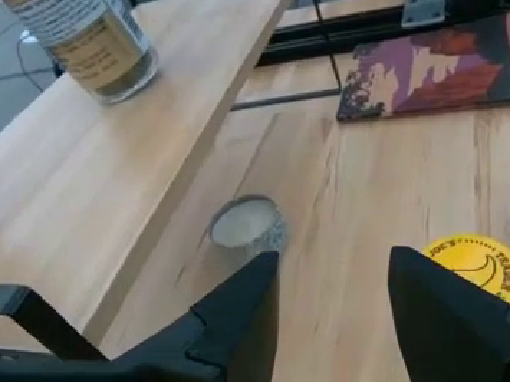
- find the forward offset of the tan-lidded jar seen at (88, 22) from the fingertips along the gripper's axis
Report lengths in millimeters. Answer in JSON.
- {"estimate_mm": 198}
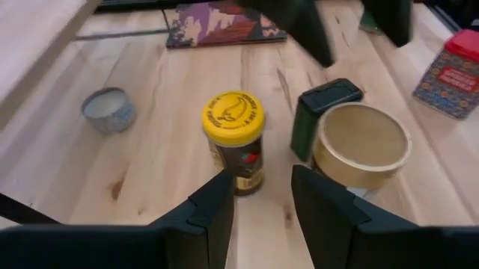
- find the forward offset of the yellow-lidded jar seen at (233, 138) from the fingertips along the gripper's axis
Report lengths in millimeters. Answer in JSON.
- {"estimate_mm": 64}
